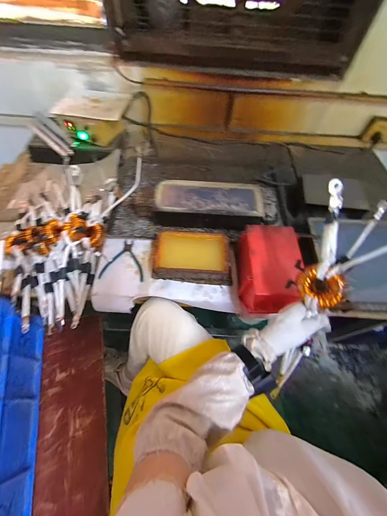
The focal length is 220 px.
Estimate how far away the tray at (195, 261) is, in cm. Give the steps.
Opposite edges: (151, 254), (230, 259)
Actual size parallel to the image plane ≈ 22.8 cm
Size in pixels = √((230 − 151)² + (259 − 254)²) = 79 px
Distance = focal length × actual size ÷ size in pixels = 220 × 22.8 ÷ 79 = 63.5 cm
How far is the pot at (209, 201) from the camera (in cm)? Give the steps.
Opposite edges: (154, 201), (277, 208)
Actual size parallel to the image plane ≈ 40.8 cm
Size in pixels = √((277 − 154)² + (208 − 201)²) = 123 px
Distance = focal length × actual size ÷ size in pixels = 220 × 40.8 ÷ 123 = 73.0 cm
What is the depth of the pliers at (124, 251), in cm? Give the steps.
Opposite edges: (97, 277), (143, 277)
Actual size parallel to the image plane ≈ 13.8 cm
Size in pixels = 143 − 97 = 46 px
Distance = focal length × actual size ÷ size in pixels = 220 × 13.8 ÷ 46 = 66.0 cm
